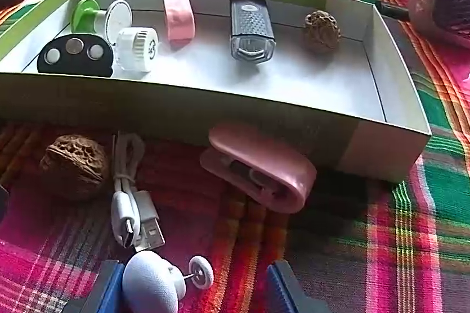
> If the arm slides the black key fob to the right in the image, does that move it toward or away from the black light?
toward
> A cursor meant for the walnut was placed on the green spool by mistake. Which direction, as seen in this photo, corrects it: left or right?
right
> If the camera may only move in a straight line, which of the pink clip or the green spool is the longer trip to bump?
the green spool
> After the black light and the black key fob trade places, the black light ends up on which side of where it started in the image, left or right?
left
> If the walnut shifted slightly right in the frame, would the horizontal distance between the walnut and the white cap @ (137, 48) shrink?
no
> The green spool would end up on which side, left or right, if the picture were turned through 180°?
right
